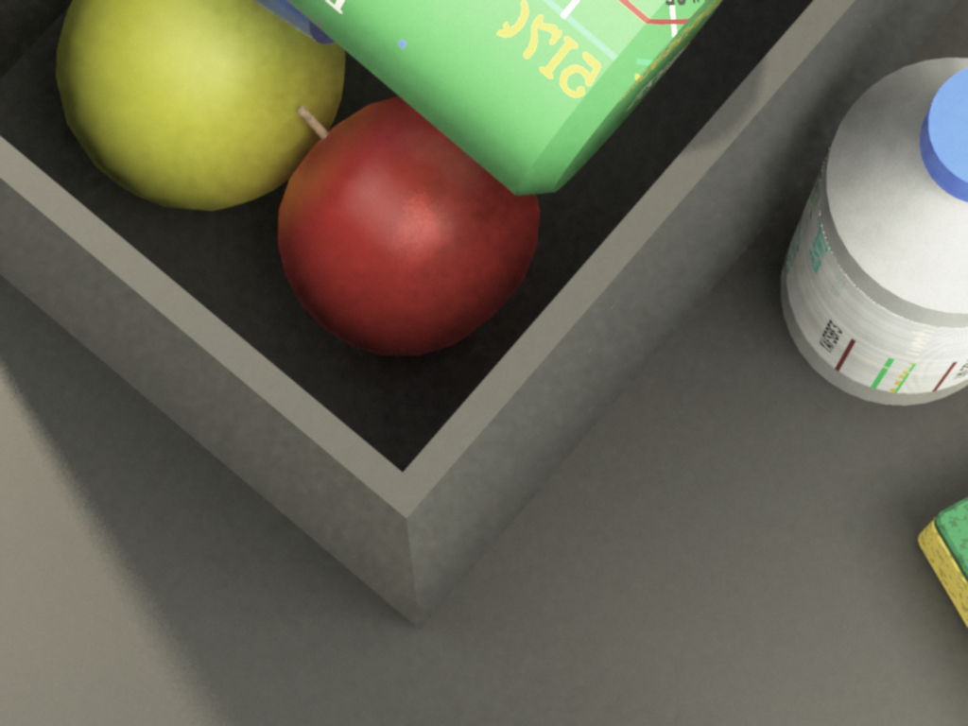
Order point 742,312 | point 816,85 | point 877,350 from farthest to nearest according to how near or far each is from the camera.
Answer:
point 742,312, point 877,350, point 816,85

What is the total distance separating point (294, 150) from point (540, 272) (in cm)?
8.2

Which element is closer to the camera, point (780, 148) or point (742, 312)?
point (780, 148)

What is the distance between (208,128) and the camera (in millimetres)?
711

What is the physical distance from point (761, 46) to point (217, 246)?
0.541 feet

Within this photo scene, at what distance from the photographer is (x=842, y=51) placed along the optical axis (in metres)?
0.655

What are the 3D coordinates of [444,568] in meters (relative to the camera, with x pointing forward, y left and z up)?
(0.702, 0.010, -0.052)

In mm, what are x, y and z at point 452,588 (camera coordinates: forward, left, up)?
(747, 9, -61)

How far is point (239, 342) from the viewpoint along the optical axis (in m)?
0.594

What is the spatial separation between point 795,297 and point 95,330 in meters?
0.188

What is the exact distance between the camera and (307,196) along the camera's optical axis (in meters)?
0.707

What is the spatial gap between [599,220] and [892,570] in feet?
0.416

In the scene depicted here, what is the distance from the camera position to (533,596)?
0.752 meters

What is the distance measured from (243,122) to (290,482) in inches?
3.85

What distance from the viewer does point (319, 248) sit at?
70.4 centimetres

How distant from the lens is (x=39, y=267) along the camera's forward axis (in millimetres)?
689

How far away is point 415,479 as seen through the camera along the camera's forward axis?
58.7 cm

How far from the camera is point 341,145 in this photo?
2.324 ft

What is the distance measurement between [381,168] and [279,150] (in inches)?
1.61

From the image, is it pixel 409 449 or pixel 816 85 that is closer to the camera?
pixel 816 85

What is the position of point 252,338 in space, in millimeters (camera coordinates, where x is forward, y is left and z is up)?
(766, 64, 7)

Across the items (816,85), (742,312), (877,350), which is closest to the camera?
(816,85)

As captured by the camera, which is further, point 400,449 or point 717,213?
point 400,449
